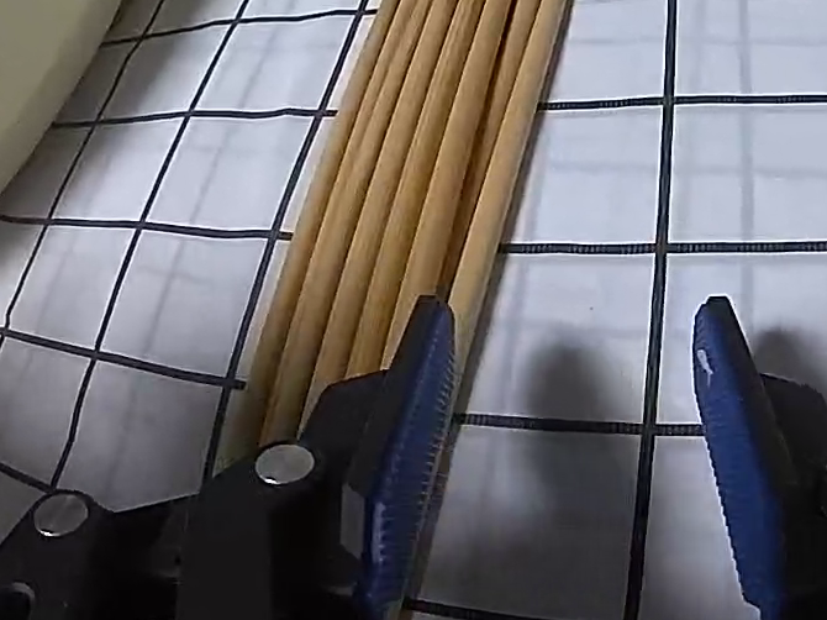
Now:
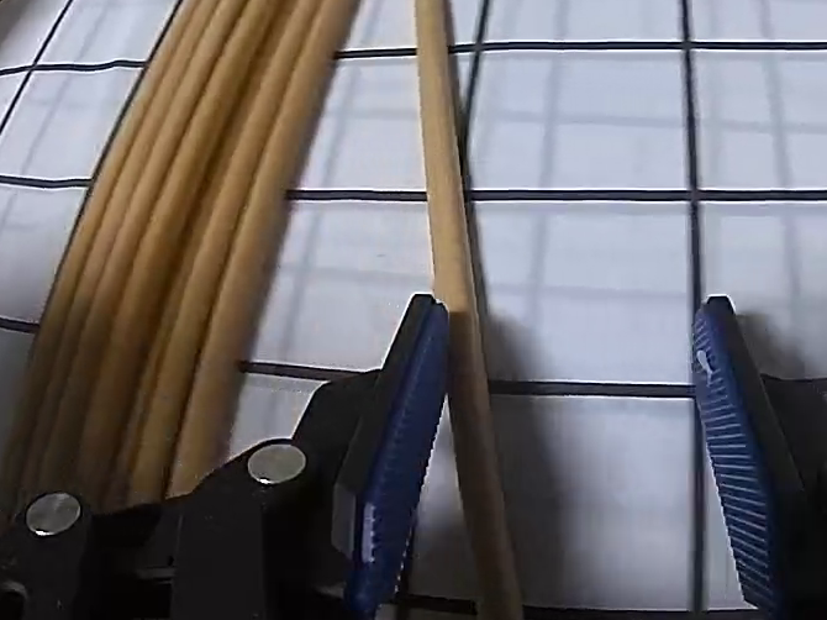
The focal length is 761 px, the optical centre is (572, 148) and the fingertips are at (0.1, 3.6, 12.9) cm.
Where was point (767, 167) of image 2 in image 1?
out of view
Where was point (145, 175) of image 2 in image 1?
[358, 226]
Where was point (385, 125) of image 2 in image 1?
[583, 178]
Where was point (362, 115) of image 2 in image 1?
[560, 167]
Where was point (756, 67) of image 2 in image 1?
out of view
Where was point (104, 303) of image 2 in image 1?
[302, 355]
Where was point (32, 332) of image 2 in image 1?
[220, 385]
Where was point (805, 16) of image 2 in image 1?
out of view
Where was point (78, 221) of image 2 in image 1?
[263, 273]
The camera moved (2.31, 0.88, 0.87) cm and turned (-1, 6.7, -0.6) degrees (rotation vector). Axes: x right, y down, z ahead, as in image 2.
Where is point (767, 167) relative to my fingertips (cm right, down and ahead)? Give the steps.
Match in image 1: out of view, so can't triangulate
Depth by eye ≈ 14.8 cm
Right of the camera = (x − centre x) × depth ÷ focal length = (767 − 572) × 14.8 ÷ 761 = 3.8 cm
Down from the camera = (y − centre y) × depth ÷ focal length = (167 − 148) × 14.8 ÷ 761 = 0.4 cm
From the fingertips = (right, down, depth) − fingertips = (3.8, 0.4, 14.8) − (0.1, 3.6, 12.9) = (3.7, -3.2, 1.9) cm
If I closed now, would that point be between the fingertips? no
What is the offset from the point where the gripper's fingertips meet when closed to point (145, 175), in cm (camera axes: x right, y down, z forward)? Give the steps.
Match in image 1: (358, 226)
Lens distortion: too large to triangulate
Depth by eye ≈ 15.3 cm
Right of the camera ≈ -9.7 cm
Down from the camera ≈ 0.6 cm
From the fingertips = (right, down, depth) − fingertips = (-9.7, 0.6, 15.3) − (0.1, 3.6, 12.9) = (-9.8, -3.0, 2.4) cm
If I closed now, would that point be between the fingertips? no
